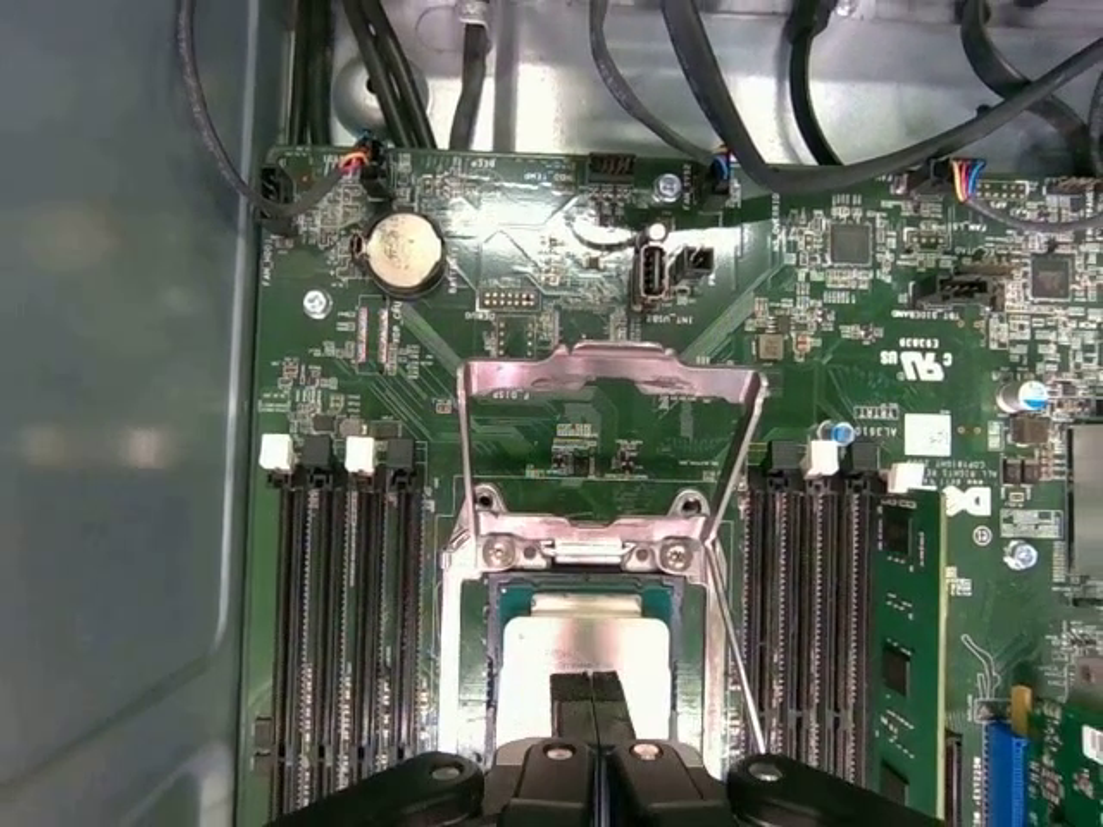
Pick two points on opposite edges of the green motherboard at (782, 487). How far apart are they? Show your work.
Physical size ≈ 22.5 cm
Opposite edges: (252, 487), (1074, 487)
Size in the image = 1074 - 252 = 822 px
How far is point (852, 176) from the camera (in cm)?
18.2
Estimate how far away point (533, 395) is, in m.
0.185
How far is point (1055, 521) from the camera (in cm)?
18.8
